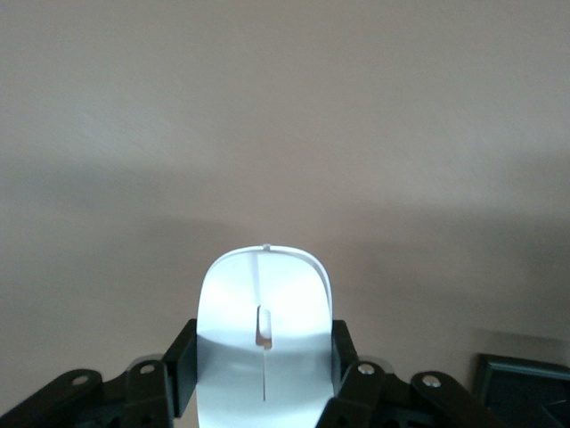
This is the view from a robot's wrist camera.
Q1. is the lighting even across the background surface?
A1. No, it's uneven, with soft darker shadows on the left and right.

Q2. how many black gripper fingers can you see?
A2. There are two black gripper fingers in view.

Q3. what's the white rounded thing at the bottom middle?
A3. It's a computer mouse.

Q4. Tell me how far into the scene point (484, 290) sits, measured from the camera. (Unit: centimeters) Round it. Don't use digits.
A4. Twenty-six centimetres.

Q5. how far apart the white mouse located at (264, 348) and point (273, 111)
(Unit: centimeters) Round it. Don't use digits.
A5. Eighteen centimetres.

